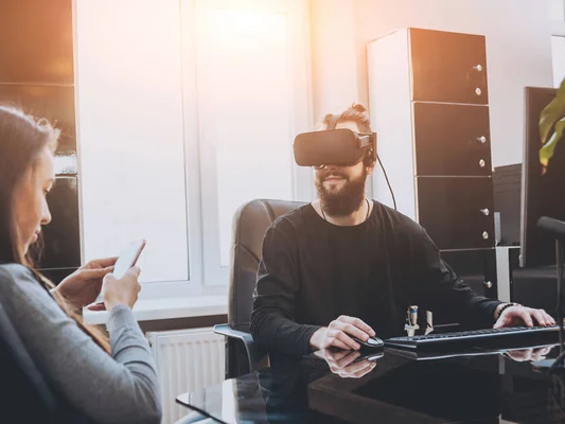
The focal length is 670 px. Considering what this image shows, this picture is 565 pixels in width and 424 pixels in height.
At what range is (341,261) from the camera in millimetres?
1936

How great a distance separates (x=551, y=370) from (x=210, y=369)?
79.2 inches

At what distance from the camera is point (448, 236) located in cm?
295

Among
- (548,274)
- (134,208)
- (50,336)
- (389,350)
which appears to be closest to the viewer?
(50,336)

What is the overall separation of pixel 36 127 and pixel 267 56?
2.68 meters

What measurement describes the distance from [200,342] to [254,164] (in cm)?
94

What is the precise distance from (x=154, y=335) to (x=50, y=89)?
42.6 inches

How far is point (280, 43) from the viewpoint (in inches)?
135

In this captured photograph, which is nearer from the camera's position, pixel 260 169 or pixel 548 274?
pixel 548 274

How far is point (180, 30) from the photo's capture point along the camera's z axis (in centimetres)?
319

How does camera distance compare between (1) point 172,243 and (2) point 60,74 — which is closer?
(2) point 60,74

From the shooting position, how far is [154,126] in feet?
10.3

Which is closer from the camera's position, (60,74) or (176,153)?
(60,74)

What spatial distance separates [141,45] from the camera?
313cm

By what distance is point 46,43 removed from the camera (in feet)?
7.75

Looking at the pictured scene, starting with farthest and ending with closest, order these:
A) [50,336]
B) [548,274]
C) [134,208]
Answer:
[134,208] → [548,274] → [50,336]

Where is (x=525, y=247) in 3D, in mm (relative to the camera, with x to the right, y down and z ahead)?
(435, 64, 1212)

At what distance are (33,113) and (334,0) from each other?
5.22 ft

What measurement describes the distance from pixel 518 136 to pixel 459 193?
94 centimetres

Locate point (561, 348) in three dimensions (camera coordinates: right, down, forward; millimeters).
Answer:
(476, 232, 1156)

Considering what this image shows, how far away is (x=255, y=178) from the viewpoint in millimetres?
3348

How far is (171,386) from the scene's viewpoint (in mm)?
2831

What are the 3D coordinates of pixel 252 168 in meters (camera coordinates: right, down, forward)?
(-0.15, -0.22, 3.34)
